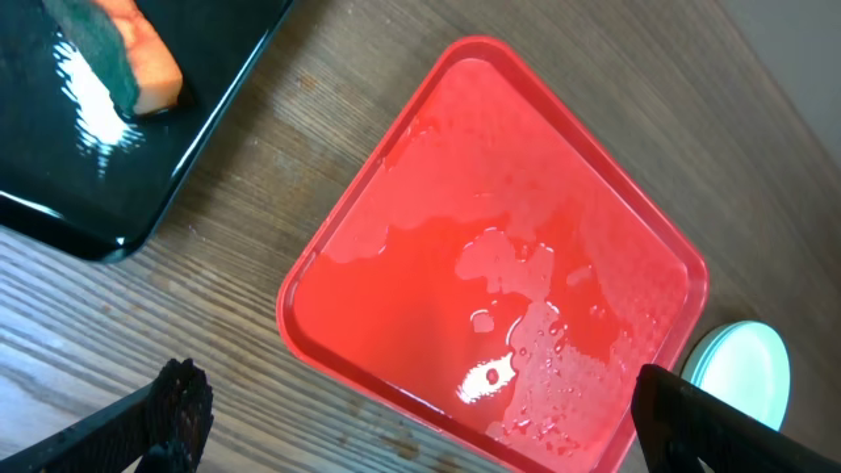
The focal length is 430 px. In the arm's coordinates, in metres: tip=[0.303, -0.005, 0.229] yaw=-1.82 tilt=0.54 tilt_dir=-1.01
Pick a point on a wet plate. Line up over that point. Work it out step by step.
Wet plate: pixel (494, 281)
Where the gripper would land: (299, 261)
Error right in the picture ≈ 0.171 m
Error up in the picture ≈ -0.027 m
Picture right, in the arm's axes = (cos(yaw), sin(yaw)) = (cos(-1.82), sin(-1.82)) = (-0.247, -0.969)
Picture up, in the arm's axes = (-sin(yaw), cos(yaw)) = (0.969, -0.247)
Move = error right · picture right + error up · picture up = 0.171 · (-0.247, -0.969) + (-0.027) · (0.969, -0.247) = (-0.068, -0.159) m
Goal = tip + move = (0.303, -0.005) + (-0.068, -0.159) = (0.235, -0.164) m
Distance to move = √((-0.068)² + (-0.159)²) = 0.173 m
Lined up before the move (within 0.02 m)? 0.173 ≥ 0.02, so no
